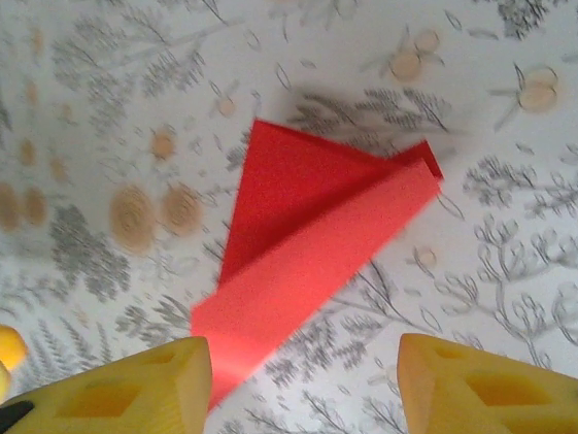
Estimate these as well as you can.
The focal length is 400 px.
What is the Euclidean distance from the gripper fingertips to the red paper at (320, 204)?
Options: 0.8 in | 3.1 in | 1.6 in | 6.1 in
3.1 in
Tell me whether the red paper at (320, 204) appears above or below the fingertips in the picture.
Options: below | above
above
